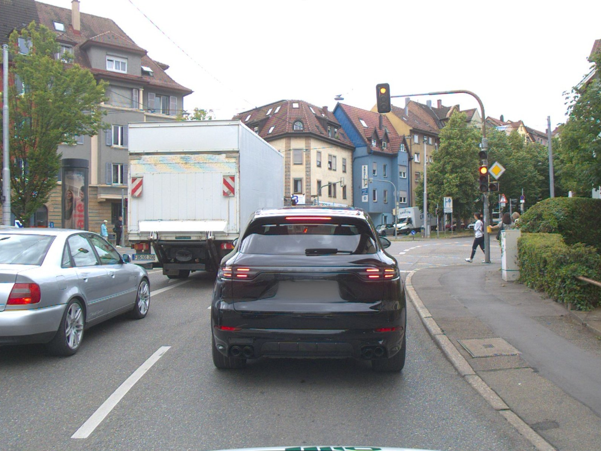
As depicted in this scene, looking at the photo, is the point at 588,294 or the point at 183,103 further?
the point at 183,103

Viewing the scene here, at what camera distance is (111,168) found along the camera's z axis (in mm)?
52675

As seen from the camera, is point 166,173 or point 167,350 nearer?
point 167,350

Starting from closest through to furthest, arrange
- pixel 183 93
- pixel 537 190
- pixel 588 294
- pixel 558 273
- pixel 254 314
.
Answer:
1. pixel 254 314
2. pixel 588 294
3. pixel 558 273
4. pixel 183 93
5. pixel 537 190

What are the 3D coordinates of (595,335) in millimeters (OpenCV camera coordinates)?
(3545, 1255, 7288)

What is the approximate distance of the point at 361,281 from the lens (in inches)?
215

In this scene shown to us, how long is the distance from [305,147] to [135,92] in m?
21.4

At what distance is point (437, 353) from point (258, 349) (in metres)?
2.54

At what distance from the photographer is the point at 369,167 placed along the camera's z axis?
7799 centimetres

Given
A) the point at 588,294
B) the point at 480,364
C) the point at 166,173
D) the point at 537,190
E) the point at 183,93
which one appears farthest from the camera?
the point at 537,190

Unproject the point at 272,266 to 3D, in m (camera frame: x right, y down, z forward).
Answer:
(-0.26, 0.36, 5.63)

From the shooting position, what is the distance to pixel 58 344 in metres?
6.57

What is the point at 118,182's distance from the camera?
58.4 meters

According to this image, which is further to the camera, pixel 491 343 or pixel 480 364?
pixel 491 343

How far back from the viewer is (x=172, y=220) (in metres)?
13.2

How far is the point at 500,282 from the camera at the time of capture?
42.2ft

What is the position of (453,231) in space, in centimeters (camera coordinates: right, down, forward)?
(1720, 66, 6827)

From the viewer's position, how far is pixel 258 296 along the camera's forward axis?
18.3ft

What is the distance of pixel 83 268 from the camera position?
23.9 ft

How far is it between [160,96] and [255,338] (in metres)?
54.7

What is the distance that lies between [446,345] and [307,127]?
63.3 m

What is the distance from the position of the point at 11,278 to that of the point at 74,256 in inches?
43.8

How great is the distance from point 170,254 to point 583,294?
8.52m
